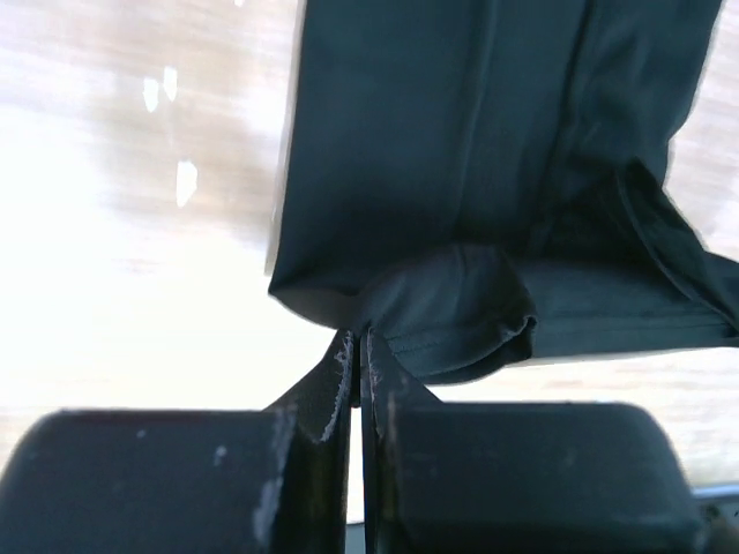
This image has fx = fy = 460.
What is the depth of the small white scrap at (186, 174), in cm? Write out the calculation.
True size ≈ 2.1 cm
Edges: (186, 159), (186, 202)
Apparent size = 202 - 159 = 43 px
Depth = focal length * true size / apparent size = 460 * 2.1 / 43 = 22.5 cm
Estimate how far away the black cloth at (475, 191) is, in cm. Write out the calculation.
True size ≈ 20.6 cm
Edges: (286, 191), (663, 191)
Apparent size = 663 - 286 = 377 px
Depth = focal length * true size / apparent size = 460 * 20.6 / 377 = 25.1 cm
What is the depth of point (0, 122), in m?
0.19
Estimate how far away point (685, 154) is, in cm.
30.6
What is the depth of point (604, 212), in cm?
25.5
